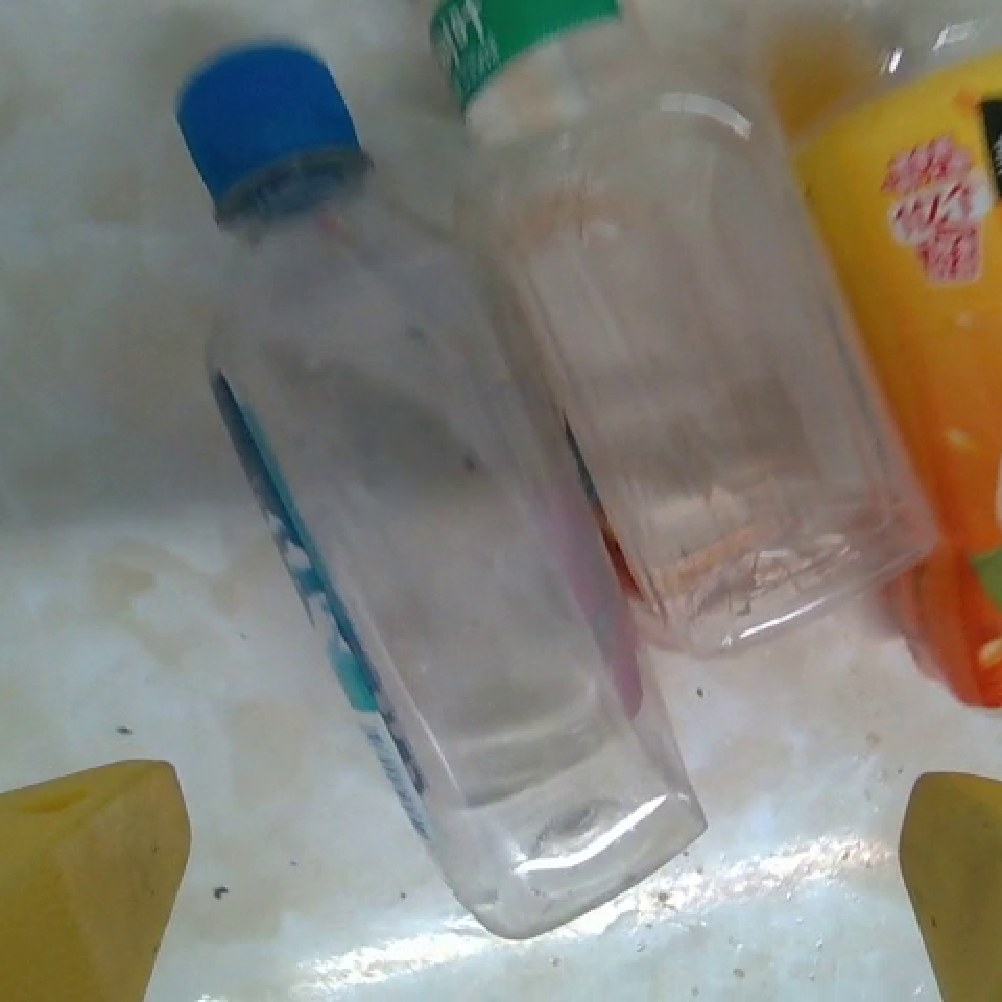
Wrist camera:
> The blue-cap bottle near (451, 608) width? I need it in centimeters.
5.5 cm.
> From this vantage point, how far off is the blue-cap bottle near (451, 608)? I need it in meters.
0.139 m.
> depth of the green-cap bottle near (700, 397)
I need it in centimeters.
14.9 cm.
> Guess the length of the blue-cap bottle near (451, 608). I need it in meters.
0.166 m.
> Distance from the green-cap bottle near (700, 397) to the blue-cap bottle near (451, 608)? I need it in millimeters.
58 mm.
